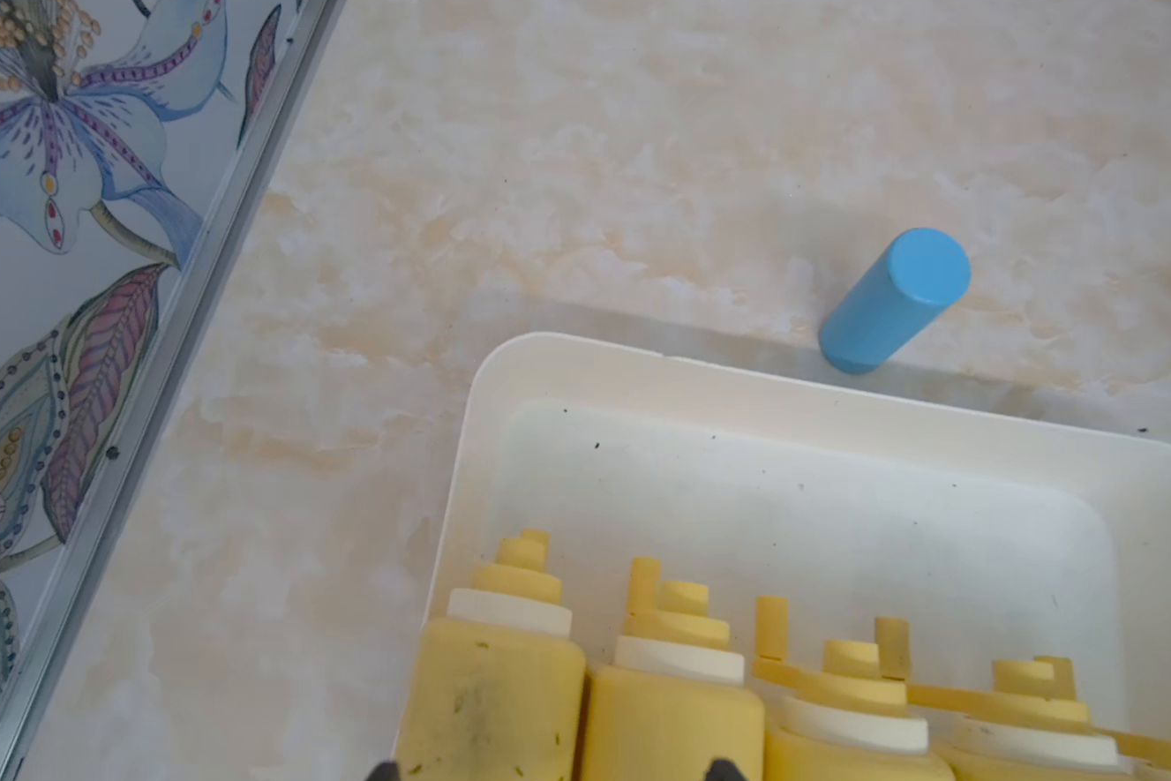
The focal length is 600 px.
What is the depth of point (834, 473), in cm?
24.6
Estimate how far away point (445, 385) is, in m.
0.255
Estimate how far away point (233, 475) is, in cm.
24.4
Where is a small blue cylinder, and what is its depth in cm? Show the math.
Position in the image: (915, 281)
Edges: (867, 270), (918, 332)
Size in the image = √((918 - 867)² + (332 - 270)²) = 80 px
True size ≈ 2.8 cm
Depth = focal length × true size / size in the image = 600 × 2.8 / 80 = 21.0 cm
